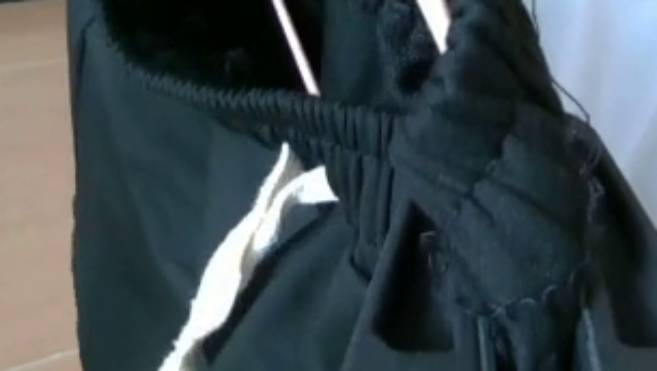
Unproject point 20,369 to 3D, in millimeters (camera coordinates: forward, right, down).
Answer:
(1328, -523, 318)

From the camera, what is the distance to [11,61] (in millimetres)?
1886

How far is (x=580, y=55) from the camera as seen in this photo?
638 millimetres

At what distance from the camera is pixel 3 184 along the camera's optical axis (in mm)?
1609

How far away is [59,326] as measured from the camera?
138.9cm

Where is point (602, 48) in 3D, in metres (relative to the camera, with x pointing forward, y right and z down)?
(0.634, 0.263, -0.132)

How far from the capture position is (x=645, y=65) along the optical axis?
626mm

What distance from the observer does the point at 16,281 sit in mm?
1450

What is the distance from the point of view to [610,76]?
640mm

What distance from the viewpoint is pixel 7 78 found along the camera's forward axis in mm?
1839

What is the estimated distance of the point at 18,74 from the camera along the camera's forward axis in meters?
1.86
